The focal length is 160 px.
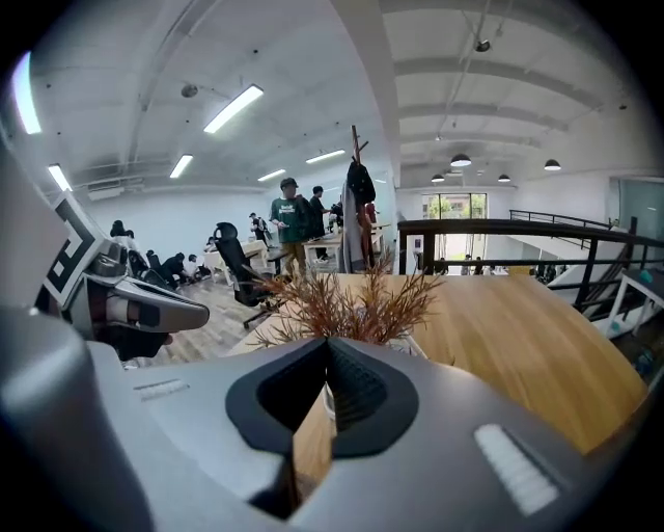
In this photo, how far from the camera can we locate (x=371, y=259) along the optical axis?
1.20 m

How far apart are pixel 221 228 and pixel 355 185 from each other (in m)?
1.17

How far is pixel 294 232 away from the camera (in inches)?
86.41

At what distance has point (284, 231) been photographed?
2.18m

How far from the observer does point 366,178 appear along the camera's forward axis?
913 millimetres

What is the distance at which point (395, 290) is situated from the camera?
62.9 centimetres

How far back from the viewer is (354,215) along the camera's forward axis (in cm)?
109.4

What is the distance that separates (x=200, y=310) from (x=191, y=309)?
0.039 ft

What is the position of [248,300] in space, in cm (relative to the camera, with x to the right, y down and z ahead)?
(-76.1, 37.4, 135.0)

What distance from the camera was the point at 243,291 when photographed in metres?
1.34

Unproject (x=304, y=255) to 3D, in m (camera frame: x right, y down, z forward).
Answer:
(-0.385, -0.089, 2.369)

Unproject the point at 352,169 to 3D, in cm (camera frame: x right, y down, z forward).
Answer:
(14.5, -58.5, 92.1)

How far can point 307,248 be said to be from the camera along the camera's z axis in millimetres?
2212

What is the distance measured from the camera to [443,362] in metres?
0.27

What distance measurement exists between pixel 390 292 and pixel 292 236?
1846 mm

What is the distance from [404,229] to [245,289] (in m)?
1.38
